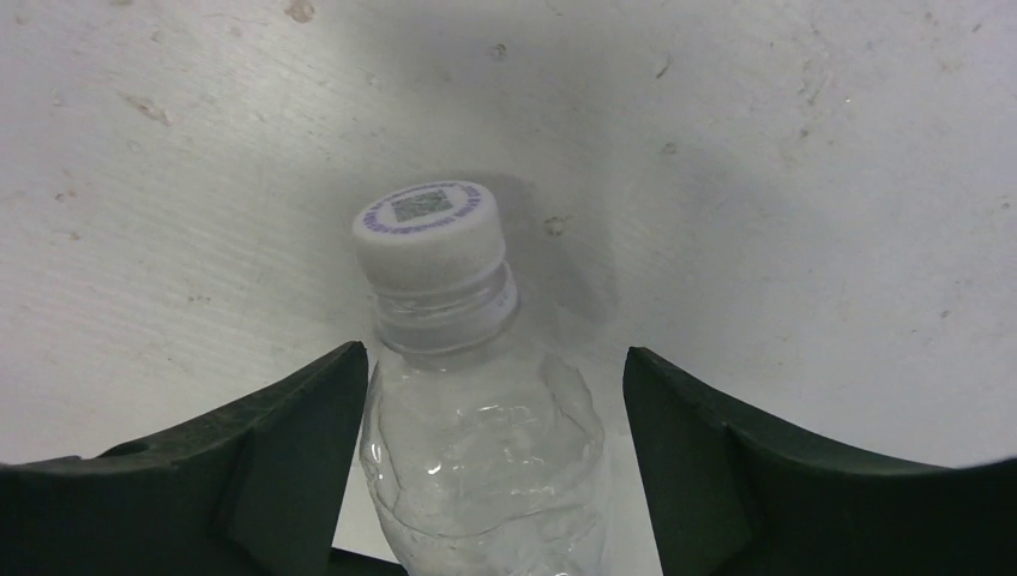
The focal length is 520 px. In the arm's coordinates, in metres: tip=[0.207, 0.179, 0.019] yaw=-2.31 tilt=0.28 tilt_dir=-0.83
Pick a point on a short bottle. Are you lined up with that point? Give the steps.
Short bottle: at (485, 461)
Spot straight below the gripper: (494, 351)
Offset right in the image ≈ -0.003 m
Offset up in the image ≈ -0.025 m
Image right, in the arm's axes = (cos(yaw), sin(yaw)) = (cos(-2.31), sin(-2.31)) = (-0.674, -0.739)
Image up, in the arm's axes = (-sin(yaw), cos(yaw)) = (0.739, -0.674)
Move = offset right × image right + offset up × image up = -0.003 × (-0.674, -0.739) + (-0.025) × (0.739, -0.674) = (-0.016, 0.019) m
Goal = tip + move = (0.207, 0.179) + (-0.016, 0.019) = (0.191, 0.198) m
Distance to move = √((-0.016)² + 0.019²) = 0.025 m
Lined up (within 0.02 m)? 0.025 ≥ 0.02, so no
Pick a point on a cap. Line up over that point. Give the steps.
Cap: at (428, 240)
Spot straight below the gripper: (494, 351)
Offset right in the image ≈ -0.014 m
Offset up in the image ≈ 0.041 m
Image right, in the arm's axes = (cos(yaw), sin(yaw)) = (cos(-2.31), sin(-2.31)) = (-0.674, -0.739)
Image up, in the arm's axes = (-sin(yaw), cos(yaw)) = (0.739, -0.674)
Move = offset right × image right + offset up × image up = -0.014 × (-0.674, -0.739) + 0.041 × (0.739, -0.674) = (0.040, -0.017) m
Goal = tip + move = (0.207, 0.179) + (0.040, -0.017) = (0.247, 0.162) m
Distance to move = √(0.040² + (-0.017)²) = 0.043 m
Lined up already (within 0.02 m)? 0.043 ≥ 0.02, so no
